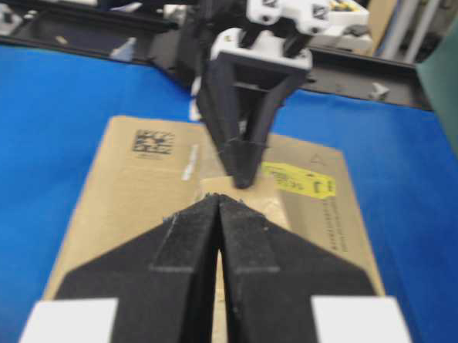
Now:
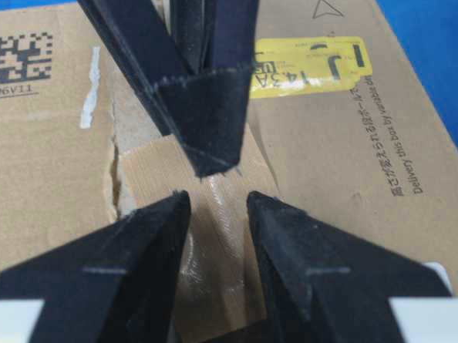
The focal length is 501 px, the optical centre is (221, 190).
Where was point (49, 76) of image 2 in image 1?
[169, 153]
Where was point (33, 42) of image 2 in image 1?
[162, 136]
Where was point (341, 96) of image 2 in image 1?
[317, 201]
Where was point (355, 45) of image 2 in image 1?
[329, 181]
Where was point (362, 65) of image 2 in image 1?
[331, 190]
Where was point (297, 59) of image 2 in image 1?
[298, 177]
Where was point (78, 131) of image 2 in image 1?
[180, 180]
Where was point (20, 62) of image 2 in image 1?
[155, 144]
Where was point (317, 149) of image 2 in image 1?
[299, 219]
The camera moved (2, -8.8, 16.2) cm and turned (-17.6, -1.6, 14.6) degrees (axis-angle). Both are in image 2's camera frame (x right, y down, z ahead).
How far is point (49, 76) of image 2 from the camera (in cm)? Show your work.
Same point in image 1: (169, 153)
Lens distortion: small
Corrected for the turn = (169, 153) rotated by (17.6, 1.6, -14.6) degrees = (151, 6)
Parallax in x = 151 − 49 = 102 px
Pixels from centre = 151 − 221 = -70 px
Depth = (focal length × move right − pixels from centre × move ahead) / parallax = (501 × 2 − (-70) × 16.2) / 102 = (1002 − (-1134)) / 102 = 2136 / 102 = 20.9 cm
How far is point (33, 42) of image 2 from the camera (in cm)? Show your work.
Same point in image 1: (162, 136)
Lens distortion: small
Corrected for the turn = (162, 136) rotated by (17.6, 1.6, -14.6) degrees = (139, -11)
Parallax in x = 139 − 33 = 106 px
Pixels from centre = 139 − 221 = -82 px
Depth = (focal length × move right − pixels from centre × move ahead) / parallax = (501 × 2 − (-82) × 16.2) / 106 = (1002 − (-1328.4)) / 106 = 2330.4 / 106 = 22.0 cm
